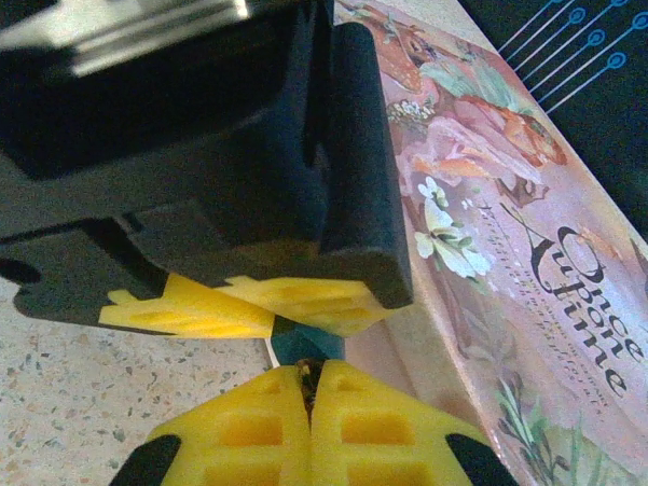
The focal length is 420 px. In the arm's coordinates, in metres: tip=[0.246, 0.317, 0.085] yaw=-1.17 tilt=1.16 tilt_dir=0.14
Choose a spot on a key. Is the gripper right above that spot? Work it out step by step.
Key: at (306, 375)
Going straight down, the gripper lands at: (310, 388)
Offset right in the picture ≈ -0.006 m
Offset up in the picture ≈ -0.001 m
Picture right, in the arm's axes = (cos(yaw), sin(yaw)) = (cos(-1.17), sin(-1.17)) = (0.390, -0.921)
Picture up, in the arm's axes = (-sin(yaw), cos(yaw)) = (0.921, 0.390)
Move = offset right × picture right + offset up × picture up = -0.006 × (0.390, -0.921) + (-0.001) × (0.921, 0.390) = (-0.003, 0.005) m
Goal = tip + move = (0.246, 0.317) + (-0.003, 0.005) = (0.243, 0.322) m
Length of the move = √((-0.003)² + 0.005²) = 0.006 m
Lined up (within 0.02 m)? 0.006 < 0.02, so yes
